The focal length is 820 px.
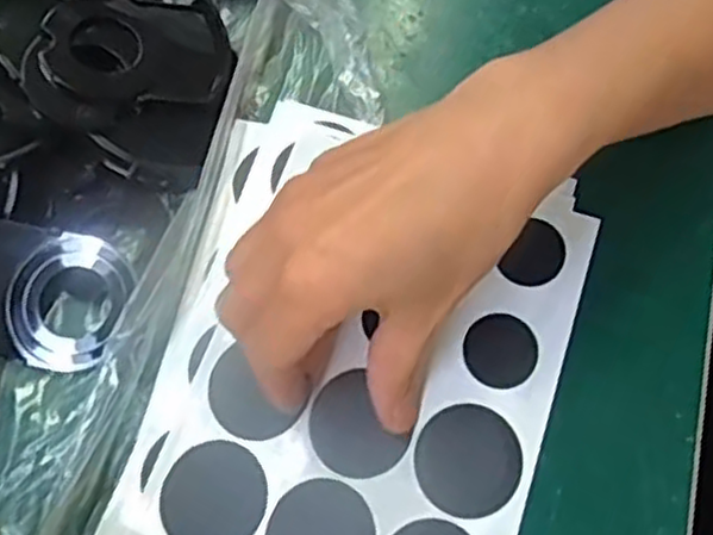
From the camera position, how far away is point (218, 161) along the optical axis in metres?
0.367

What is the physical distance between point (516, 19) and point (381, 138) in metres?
0.144

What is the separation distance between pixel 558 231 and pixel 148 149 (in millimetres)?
180

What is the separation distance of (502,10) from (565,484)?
8.49 inches

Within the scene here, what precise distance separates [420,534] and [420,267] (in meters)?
0.107

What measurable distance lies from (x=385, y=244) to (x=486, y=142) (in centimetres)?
4.7

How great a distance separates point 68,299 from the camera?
0.358 meters

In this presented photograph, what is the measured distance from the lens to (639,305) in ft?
1.106

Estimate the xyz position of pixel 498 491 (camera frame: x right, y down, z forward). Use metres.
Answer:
(0.054, 0.081, 0.320)

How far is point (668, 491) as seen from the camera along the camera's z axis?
1.035ft

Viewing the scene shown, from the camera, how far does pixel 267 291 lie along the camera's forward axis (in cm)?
28.3

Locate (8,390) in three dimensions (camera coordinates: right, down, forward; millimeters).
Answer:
(-140, 47, 353)

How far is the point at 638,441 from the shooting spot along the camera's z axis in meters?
0.322

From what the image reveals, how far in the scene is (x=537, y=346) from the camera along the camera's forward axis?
33.3 centimetres

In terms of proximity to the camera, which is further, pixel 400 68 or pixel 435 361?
pixel 400 68

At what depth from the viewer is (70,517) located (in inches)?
12.78

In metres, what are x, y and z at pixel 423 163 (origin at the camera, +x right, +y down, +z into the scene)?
(0.022, -0.035, 0.264)

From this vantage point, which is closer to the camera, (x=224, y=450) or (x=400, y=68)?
(x=224, y=450)

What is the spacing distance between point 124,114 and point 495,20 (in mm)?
178

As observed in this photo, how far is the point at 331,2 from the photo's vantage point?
37.7cm
